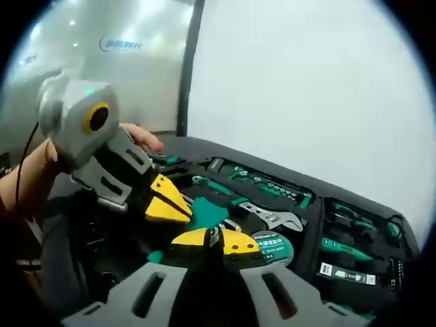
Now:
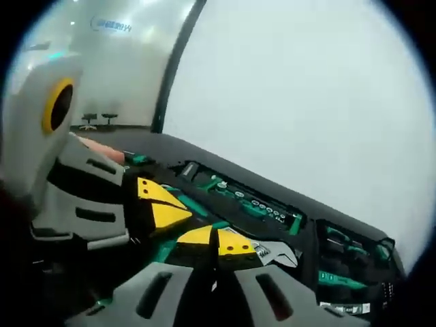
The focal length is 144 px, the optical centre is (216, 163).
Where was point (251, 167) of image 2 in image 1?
[271, 158]
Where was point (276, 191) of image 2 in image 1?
[293, 177]
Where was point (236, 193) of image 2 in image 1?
[254, 178]
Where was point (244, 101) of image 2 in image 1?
[257, 98]
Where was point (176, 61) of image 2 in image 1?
[188, 68]
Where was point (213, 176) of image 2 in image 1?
[236, 168]
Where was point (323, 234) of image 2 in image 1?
[332, 210]
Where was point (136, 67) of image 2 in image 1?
[153, 79]
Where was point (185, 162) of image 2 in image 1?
[212, 158]
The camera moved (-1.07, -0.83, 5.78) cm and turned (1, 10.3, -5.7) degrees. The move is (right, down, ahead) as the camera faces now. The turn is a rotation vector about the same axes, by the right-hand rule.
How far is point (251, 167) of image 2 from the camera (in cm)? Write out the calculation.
Match in image 1: (271, 158)
Lens distortion: small
Corrected for the turn = (271, 158) rotated by (-1, -10.3, 5.7) degrees = (243, 165)
Shift in x = 243 - 251 = -8 px, too small to triangulate
Depth by eye: about 50.2 cm
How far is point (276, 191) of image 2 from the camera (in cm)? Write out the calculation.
Match in image 1: (293, 177)
Lens distortion: too large to triangulate
Depth by eye: about 35.3 cm
